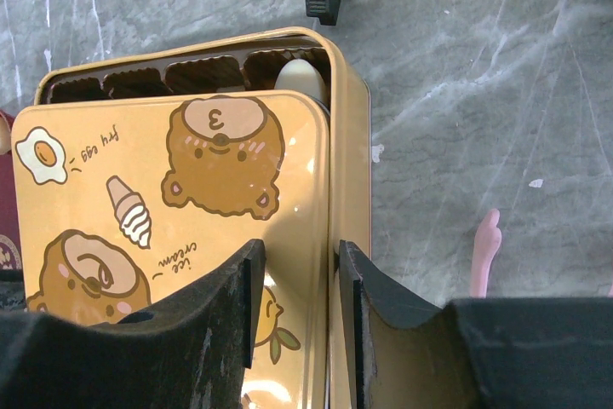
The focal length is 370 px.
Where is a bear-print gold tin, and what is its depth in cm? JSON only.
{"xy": [168, 191], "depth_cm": 16.9}
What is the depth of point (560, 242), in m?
0.17
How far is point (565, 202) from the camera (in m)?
0.17
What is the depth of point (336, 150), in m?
0.14
